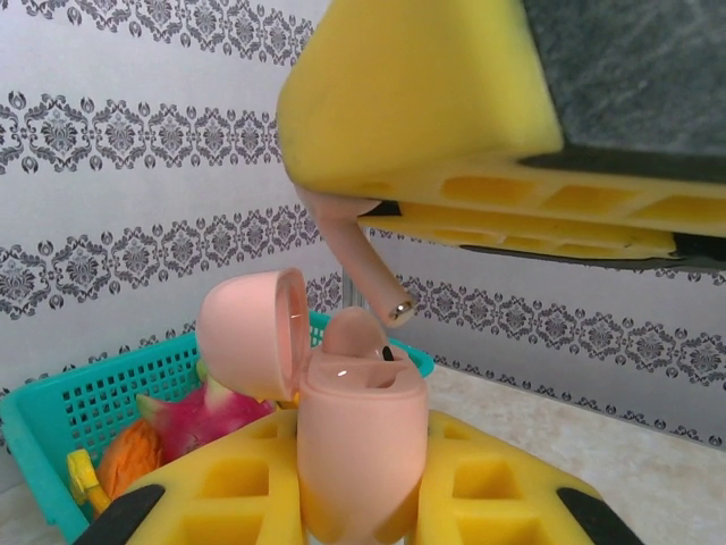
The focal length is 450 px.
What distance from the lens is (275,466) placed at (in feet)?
0.23

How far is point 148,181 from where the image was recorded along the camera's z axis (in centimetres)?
50.3

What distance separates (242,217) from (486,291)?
39.0cm

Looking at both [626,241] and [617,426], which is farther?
[617,426]

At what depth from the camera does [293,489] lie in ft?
0.22

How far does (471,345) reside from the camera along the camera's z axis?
2.445 feet

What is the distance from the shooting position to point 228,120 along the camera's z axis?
576 millimetres

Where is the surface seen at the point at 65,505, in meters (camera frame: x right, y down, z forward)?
(-0.186, 0.147, 0.283)

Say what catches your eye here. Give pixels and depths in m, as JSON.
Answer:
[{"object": "pale pink charging case", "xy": [357, 437], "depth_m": 0.061}]

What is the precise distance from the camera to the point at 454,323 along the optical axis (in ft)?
2.48

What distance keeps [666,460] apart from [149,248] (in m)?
0.63

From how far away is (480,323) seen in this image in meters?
0.73

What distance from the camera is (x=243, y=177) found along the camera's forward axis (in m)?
0.61

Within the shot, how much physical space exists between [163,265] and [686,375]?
676 mm

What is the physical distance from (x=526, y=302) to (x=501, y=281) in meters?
0.05

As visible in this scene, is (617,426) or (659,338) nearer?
(617,426)

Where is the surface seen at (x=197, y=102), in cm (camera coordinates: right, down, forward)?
(-19.0, -21.0, 53.7)

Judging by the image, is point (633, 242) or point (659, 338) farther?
point (659, 338)
